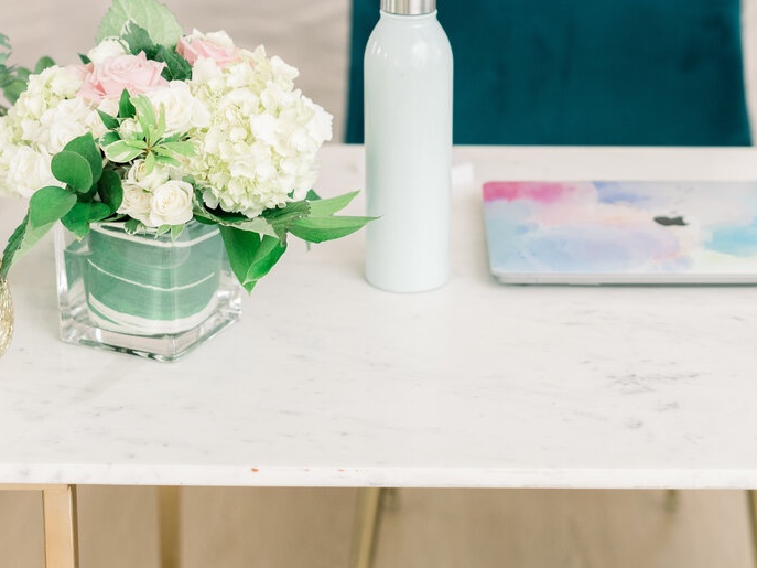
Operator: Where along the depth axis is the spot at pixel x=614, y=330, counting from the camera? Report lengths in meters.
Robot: 1.436
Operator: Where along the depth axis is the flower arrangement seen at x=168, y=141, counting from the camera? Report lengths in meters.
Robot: 1.321
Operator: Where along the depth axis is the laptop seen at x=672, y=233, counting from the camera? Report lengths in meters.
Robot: 1.566
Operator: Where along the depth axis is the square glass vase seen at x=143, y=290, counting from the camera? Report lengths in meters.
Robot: 1.364
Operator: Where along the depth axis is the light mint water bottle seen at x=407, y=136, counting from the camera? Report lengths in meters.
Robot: 1.440
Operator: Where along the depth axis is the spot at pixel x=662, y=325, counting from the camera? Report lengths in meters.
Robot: 1.443
